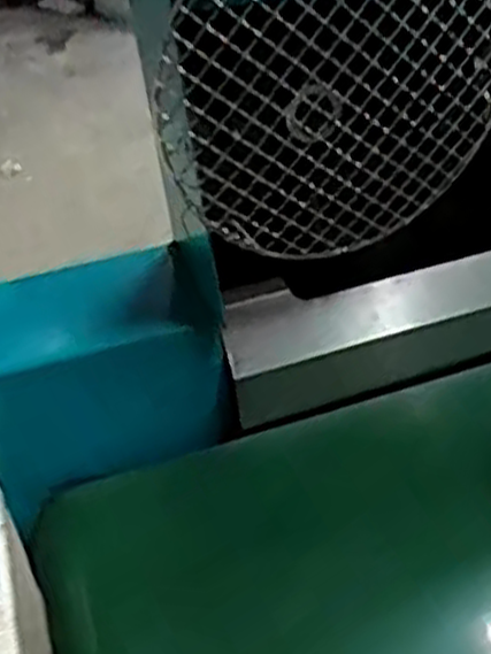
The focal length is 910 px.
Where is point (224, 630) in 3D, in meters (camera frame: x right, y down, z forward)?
(-0.012, 0.182, 0.539)

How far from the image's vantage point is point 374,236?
0.582 meters

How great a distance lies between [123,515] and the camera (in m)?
0.587

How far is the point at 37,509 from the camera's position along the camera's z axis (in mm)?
651

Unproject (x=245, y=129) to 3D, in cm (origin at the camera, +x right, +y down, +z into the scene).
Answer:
(0.0, -10.8, 50.4)

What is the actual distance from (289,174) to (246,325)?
135 mm

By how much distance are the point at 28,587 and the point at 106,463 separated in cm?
9.8

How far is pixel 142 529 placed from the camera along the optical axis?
1.903 feet

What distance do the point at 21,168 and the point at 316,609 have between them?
2.420m

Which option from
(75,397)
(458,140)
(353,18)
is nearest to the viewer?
(353,18)

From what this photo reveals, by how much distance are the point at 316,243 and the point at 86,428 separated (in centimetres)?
20.5

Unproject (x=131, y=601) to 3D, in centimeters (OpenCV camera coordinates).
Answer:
(-6.9, 16.7, 55.3)

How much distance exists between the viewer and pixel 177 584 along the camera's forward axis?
0.559 meters

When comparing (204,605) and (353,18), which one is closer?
(353,18)

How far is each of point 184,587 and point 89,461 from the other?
131 millimetres

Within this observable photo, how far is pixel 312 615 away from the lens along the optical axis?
0.540m

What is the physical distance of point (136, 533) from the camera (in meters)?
0.577

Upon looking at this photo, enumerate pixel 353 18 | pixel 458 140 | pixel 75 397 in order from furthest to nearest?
pixel 75 397 → pixel 458 140 → pixel 353 18

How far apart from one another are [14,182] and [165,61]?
8.067 feet

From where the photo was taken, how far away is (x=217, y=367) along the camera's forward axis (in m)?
0.632

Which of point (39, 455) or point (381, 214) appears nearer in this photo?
point (381, 214)

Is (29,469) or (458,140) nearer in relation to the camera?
(458,140)

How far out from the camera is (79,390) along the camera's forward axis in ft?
2.016
